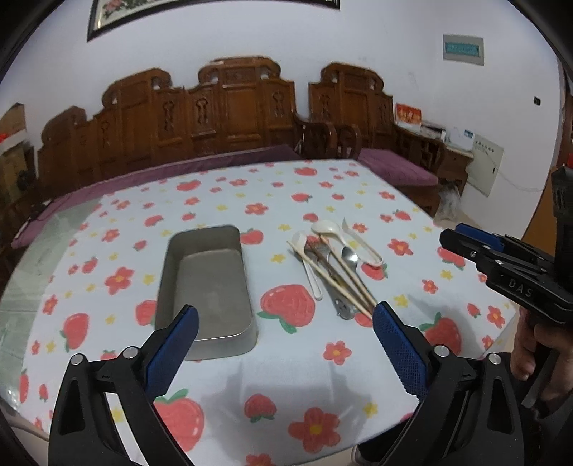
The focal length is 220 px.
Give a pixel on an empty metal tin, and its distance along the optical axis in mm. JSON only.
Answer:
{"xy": [208, 287], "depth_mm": 325}

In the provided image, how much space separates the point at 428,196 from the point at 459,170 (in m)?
0.586

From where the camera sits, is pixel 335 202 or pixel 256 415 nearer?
pixel 256 415

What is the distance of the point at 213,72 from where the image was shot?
1014 mm

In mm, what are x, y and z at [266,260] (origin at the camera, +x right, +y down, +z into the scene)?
(-35, 28, 381)

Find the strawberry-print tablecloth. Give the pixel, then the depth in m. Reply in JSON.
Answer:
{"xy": [287, 376], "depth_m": 0.227}

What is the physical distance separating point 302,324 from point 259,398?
0.383 feet

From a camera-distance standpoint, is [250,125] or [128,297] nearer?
[128,297]

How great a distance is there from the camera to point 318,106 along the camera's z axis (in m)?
1.271

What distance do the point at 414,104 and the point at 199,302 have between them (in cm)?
204.6

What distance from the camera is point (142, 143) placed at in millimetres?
1077

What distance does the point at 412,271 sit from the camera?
1.186 feet

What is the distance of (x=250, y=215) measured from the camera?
0.491m

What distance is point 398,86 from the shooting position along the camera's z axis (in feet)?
4.175

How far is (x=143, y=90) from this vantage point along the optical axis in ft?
3.006

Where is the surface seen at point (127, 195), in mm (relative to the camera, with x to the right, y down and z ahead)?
(-542, -164, 597)

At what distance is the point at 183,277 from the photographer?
33.8cm

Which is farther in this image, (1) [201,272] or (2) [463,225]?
(1) [201,272]

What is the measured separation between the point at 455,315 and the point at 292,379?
287 mm
